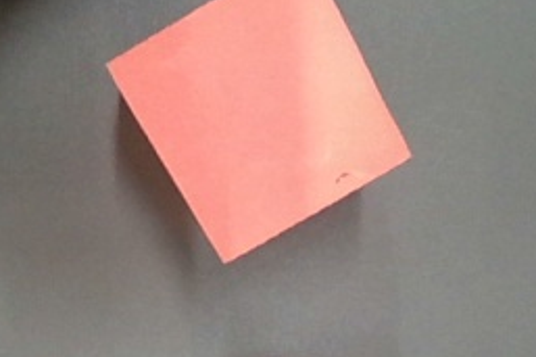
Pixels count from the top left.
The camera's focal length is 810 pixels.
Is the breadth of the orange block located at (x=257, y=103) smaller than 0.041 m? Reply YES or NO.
NO
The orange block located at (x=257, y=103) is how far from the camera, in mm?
213 mm
